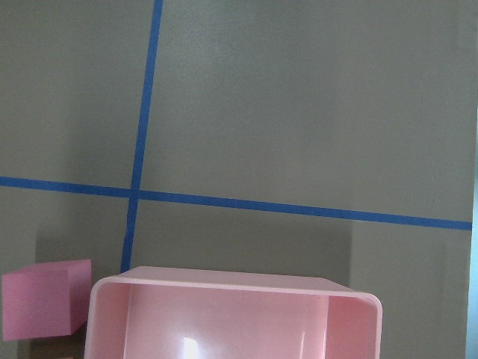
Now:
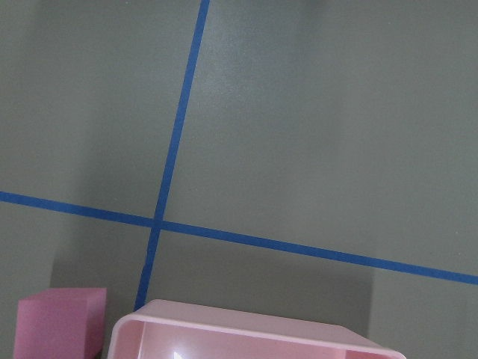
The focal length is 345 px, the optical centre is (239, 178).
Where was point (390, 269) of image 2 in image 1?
[368, 220]
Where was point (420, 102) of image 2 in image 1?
[390, 52]
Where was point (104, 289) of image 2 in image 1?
[88, 261]
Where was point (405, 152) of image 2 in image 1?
[377, 104]
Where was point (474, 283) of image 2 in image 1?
[452, 228]
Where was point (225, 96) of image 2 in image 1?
[192, 61]
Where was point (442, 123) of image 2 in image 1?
[414, 71]
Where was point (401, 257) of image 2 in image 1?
[379, 208]
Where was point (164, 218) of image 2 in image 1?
[141, 188]
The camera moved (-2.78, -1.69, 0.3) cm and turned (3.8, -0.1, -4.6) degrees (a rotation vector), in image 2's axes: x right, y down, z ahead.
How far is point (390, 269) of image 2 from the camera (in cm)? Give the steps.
Same point in image 1: (368, 220)
Lens distortion: small
Without the rotation = (368, 220) rotated by (-3.8, 0.1, 4.6) degrees = (365, 254)
Shift in x = 365 - 390 = -25 px
Pixels from centre = 365 - 239 = 126 px
Depth = (focal length * move right - pixels from centre * move ahead) / shift = (345 * (-2.78) - 126 * 0.3) / (-25) = (-959.1 - 37.8) / (-25) = -996.9 / (-25) = 39.9 cm
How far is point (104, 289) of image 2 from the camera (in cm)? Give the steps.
Same point in image 1: (88, 261)
Lens distortion: small
Without the rotation = (88, 261) rotated by (-3.8, 0.1, 4.6) degrees = (79, 273)
Shift in x = 79 - 104 = -25 px
Pixels from centre = 79 - 239 = -160 px
Depth = (focal length * move right - pixels from centre * move ahead) / shift = (345 * (-2.78) - (-160) * 0.3) / (-25) = (-959.1 - (-48)) / (-25) = -911.1 / (-25) = 36.4 cm
